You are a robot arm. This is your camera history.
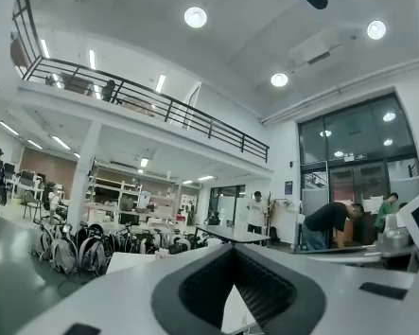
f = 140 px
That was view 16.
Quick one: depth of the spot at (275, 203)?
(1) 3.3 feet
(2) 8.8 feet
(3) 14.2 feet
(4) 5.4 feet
(3)
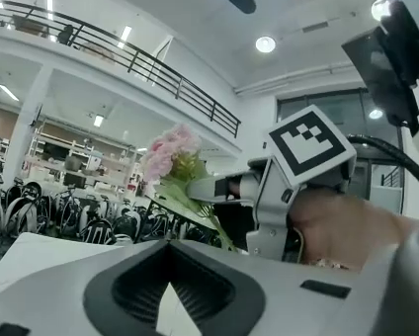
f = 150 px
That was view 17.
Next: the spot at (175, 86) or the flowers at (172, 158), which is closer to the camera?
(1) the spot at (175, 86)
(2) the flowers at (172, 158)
(2)
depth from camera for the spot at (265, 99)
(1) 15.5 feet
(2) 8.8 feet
(1)
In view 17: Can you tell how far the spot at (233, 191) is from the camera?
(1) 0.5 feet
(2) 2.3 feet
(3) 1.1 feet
(1)
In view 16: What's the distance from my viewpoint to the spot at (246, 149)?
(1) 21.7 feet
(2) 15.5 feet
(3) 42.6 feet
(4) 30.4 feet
(2)
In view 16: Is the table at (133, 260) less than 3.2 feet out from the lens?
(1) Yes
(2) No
(1)
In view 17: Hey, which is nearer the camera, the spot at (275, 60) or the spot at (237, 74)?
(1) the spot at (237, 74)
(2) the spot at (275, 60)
(2)
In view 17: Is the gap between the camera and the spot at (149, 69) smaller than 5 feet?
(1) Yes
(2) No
(2)
